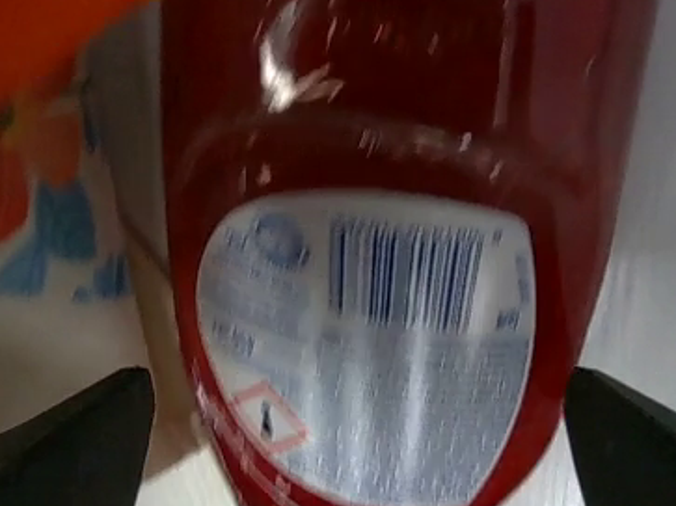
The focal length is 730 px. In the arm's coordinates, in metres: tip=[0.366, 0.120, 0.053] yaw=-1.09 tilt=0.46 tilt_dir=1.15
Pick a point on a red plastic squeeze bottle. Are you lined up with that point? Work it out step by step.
Red plastic squeeze bottle: at (377, 341)
Where the gripper would land: (356, 387)
Error right in the image: about 0.005 m
Error up in the image: about 0.012 m
Image right, in the arm's axes = (cos(yaw), sin(yaw)) = (cos(-1.09), sin(-1.09)) = (0.462, -0.887)
Image up, in the arm's axes = (-sin(yaw), cos(yaw)) = (0.887, 0.462)
Move = error right * image right + error up * image up = 0.005 * (0.462, -0.887) + 0.012 * (0.887, 0.462) = (0.013, 0.001) m
Target = tip + move = (0.366, 0.120) + (0.013, 0.001) = (0.379, 0.121) m
Distance to move = sqrt(0.013^2 + 0.001^2) = 0.013 m
Lined up (within 0.02 m)? 0.013 < 0.02, so yes
